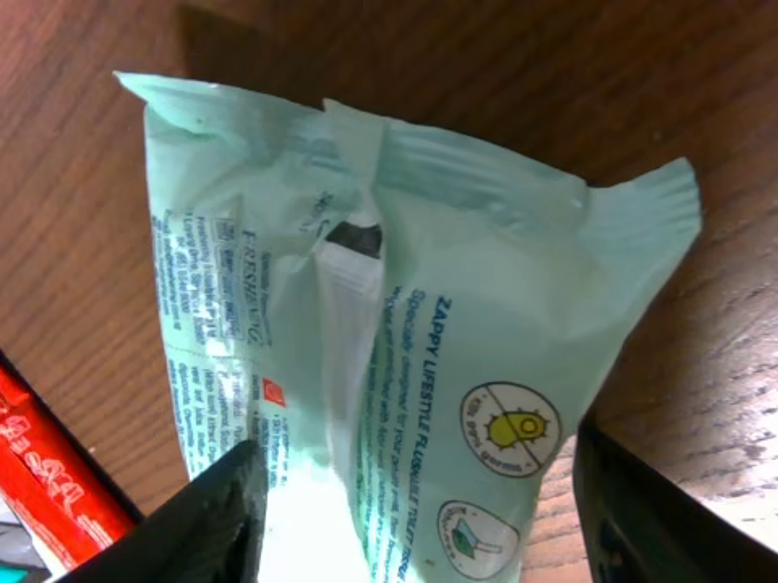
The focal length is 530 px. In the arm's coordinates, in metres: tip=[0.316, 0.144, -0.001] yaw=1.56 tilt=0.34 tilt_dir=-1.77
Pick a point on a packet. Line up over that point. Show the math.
Packet: pixel (409, 284)
Where the gripper would land: (408, 481)
Offset right in the image ~ 0.003 m
Offset up in the image ~ 0.042 m
Image right, in the arm's axes = (cos(yaw), sin(yaw)) = (cos(1.56), sin(1.56)) = (0.011, 1.000)
Image up, in the arm's axes = (-sin(yaw), cos(yaw)) = (-1.000, 0.011)
Move = offset right * image right + offset up * image up = 0.003 * (0.011, 1.000) + 0.042 * (-1.000, 0.011) = (-0.042, 0.003) m
Target = tip + move = (0.316, 0.144) + (-0.042, 0.003) = (0.274, 0.147) m
Distance to move = sqrt((-0.042)**2 + 0.003**2) = 0.042 m
Lined up already (within 0.02 m)? 0.042 >= 0.02, so no
